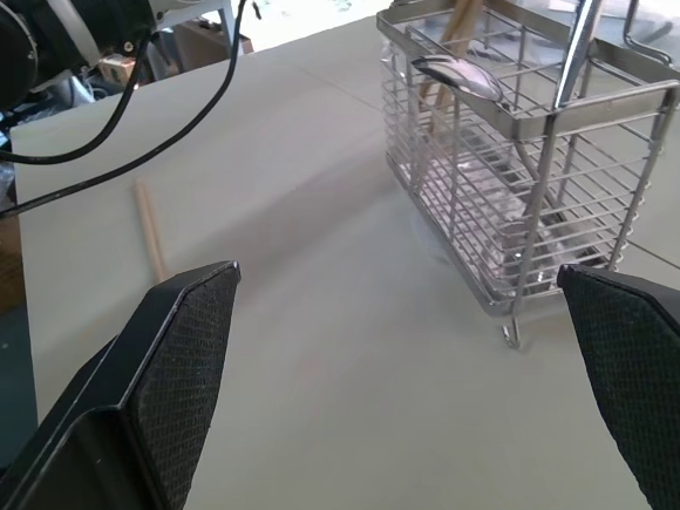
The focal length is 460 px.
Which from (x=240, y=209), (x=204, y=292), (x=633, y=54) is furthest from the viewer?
(x=240, y=209)

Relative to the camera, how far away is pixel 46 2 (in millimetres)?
240

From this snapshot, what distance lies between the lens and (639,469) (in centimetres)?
7.5

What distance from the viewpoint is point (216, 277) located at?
89 millimetres

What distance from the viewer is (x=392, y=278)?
329 millimetres

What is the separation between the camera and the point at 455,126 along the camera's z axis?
0.803ft

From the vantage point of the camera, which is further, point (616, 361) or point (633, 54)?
point (633, 54)

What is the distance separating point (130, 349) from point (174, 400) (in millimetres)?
10

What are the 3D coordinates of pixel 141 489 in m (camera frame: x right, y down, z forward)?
(-0.027, 0.032, 0.063)

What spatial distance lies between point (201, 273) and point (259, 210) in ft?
1.086

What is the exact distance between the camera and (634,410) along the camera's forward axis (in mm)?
77

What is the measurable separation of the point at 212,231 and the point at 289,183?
0.292ft

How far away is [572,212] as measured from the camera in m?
0.302

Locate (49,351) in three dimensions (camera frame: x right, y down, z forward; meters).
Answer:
(-0.205, 0.068, 0.320)

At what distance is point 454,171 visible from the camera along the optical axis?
282 millimetres

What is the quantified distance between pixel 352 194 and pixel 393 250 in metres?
0.086

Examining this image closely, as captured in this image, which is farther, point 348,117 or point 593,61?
point 348,117

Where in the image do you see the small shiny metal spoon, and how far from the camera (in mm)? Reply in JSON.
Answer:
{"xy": [456, 73], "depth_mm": 211}
